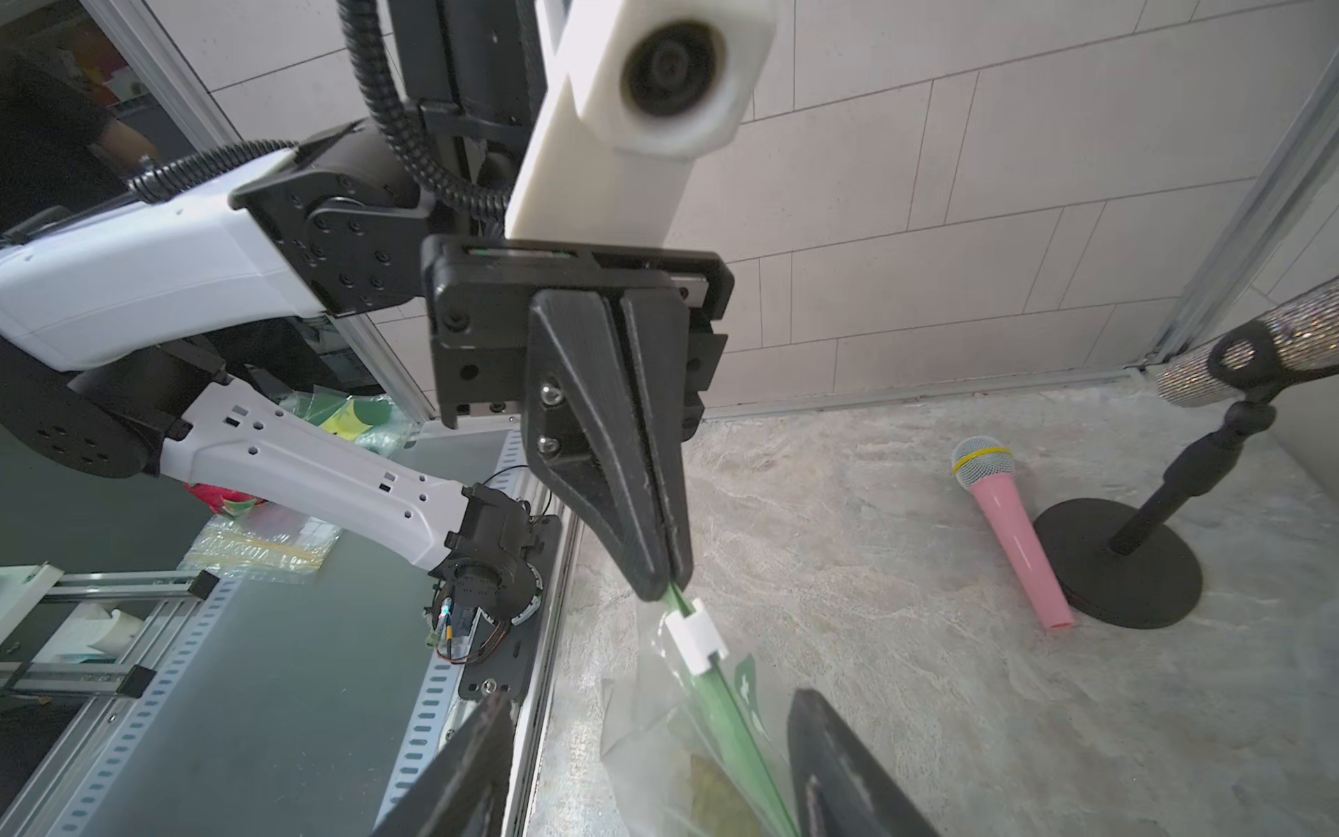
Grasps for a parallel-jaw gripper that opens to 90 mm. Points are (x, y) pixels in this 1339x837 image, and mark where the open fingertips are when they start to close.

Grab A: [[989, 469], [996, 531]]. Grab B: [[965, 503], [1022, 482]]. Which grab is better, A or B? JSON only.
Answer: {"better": "B", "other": "too_narrow"}

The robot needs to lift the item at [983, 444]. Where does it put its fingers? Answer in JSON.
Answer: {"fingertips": [[954, 504], [1031, 493]]}

